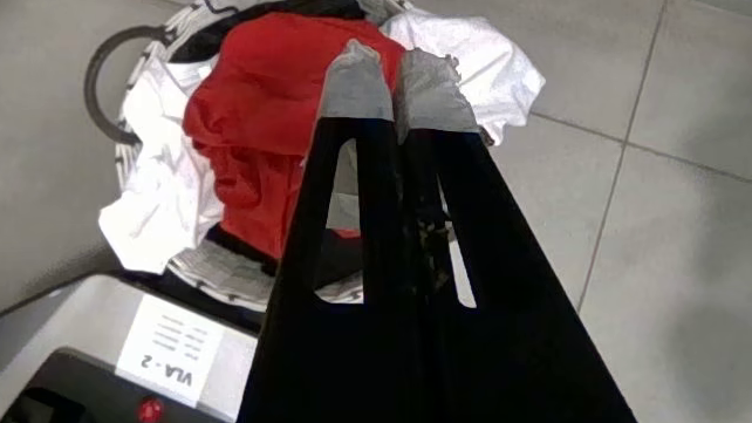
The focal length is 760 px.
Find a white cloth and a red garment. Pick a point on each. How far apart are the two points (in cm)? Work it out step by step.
White cloth: pixel (500, 84), depth ≈ 76.5 cm
Red garment: pixel (251, 111), depth ≈ 70.3 cm
Difference across the image ≈ 24.6 cm
Depth difference = 76.5 - 70.3 = 6.2 cm
Total distance = sqrt(difference across the image^2 + depth difference^2) = sqrt(24.6^2 + 6.2^2) = 25.4 cm
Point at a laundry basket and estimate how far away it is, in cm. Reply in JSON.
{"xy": [209, 266], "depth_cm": 80.2}
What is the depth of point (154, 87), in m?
0.795
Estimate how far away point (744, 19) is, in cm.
111.3
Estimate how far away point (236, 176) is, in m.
0.703
